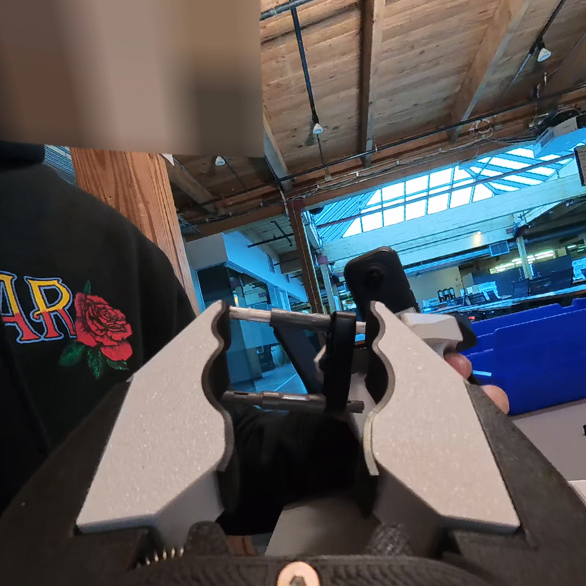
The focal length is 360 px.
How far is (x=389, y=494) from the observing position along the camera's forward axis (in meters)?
0.07

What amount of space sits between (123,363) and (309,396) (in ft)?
0.69

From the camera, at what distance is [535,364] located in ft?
1.31

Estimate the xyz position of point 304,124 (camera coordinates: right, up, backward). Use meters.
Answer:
(0.148, 1.929, -4.537)

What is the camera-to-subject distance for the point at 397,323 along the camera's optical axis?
114 mm

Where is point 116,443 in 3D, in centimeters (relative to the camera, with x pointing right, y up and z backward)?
(-3.6, -3.2, -7.2)

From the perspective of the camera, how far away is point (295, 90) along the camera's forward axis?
399.4cm

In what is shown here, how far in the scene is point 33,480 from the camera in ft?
0.21

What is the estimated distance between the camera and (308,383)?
105.2cm

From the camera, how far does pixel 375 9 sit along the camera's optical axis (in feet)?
9.76

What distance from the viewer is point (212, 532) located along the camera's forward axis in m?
0.06

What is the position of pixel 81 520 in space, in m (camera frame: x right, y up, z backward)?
(-0.036, -0.039, -0.057)

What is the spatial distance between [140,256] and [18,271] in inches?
4.81

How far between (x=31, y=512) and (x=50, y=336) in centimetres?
21.8

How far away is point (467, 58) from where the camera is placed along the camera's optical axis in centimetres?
406.9
